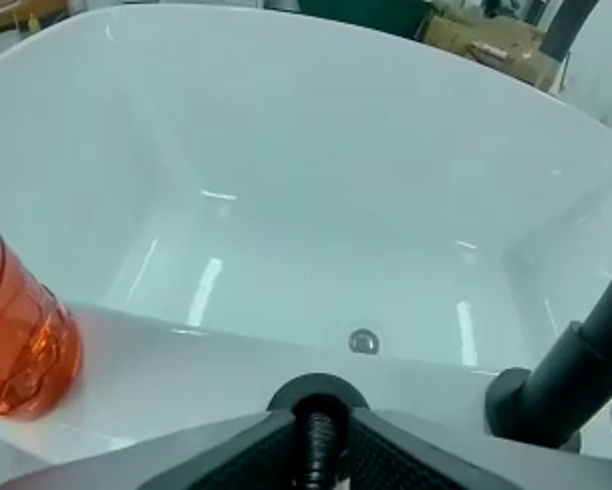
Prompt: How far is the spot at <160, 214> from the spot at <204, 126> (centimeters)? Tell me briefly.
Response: Around 26.1 centimeters, point to point.

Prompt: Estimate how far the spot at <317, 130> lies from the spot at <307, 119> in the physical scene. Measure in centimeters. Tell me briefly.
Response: ~3.2 centimeters

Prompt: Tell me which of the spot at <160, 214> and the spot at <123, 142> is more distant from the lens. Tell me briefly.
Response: That would be the spot at <160, 214>.

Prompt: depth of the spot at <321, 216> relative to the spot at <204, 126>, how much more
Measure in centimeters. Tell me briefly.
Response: About 11.0 centimeters further away.

